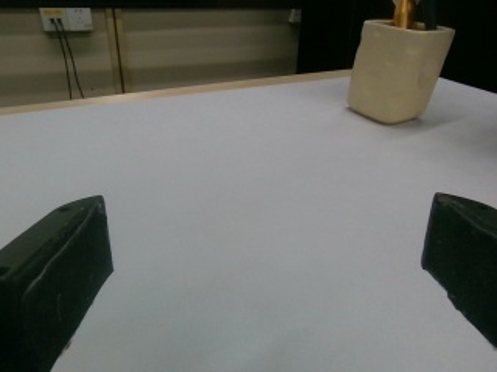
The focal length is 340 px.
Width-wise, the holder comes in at 9.7 centimetres.
